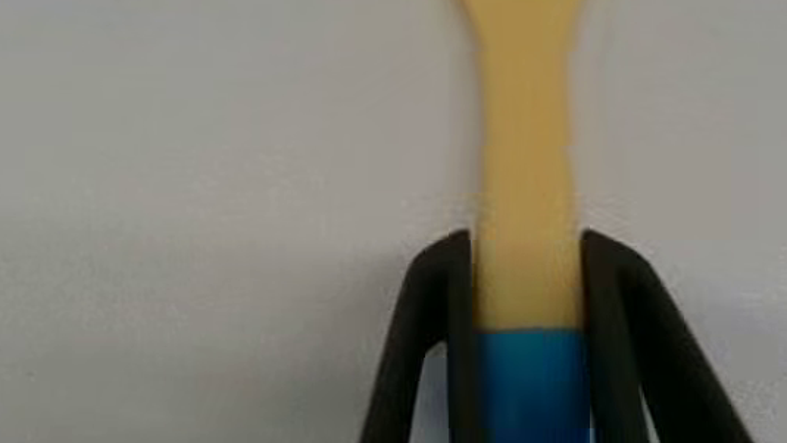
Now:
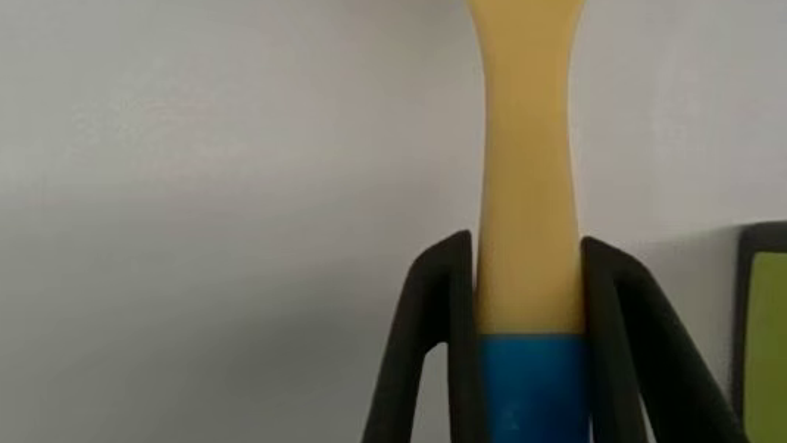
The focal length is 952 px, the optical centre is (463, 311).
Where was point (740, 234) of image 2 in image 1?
out of view
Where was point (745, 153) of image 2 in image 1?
out of view
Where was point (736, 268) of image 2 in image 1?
out of view
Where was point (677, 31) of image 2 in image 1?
out of view
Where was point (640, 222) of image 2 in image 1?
out of view
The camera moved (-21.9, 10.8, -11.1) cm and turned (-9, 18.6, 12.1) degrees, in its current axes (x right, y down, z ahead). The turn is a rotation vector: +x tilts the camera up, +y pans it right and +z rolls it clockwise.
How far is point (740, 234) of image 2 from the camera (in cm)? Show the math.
Same point in image 1: out of view, so can't triangulate
Estimated depth ≈ 18.6 cm
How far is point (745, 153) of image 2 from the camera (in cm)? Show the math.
Same point in image 1: out of view, so can't triangulate
Estimated depth ≈ 18.6 cm
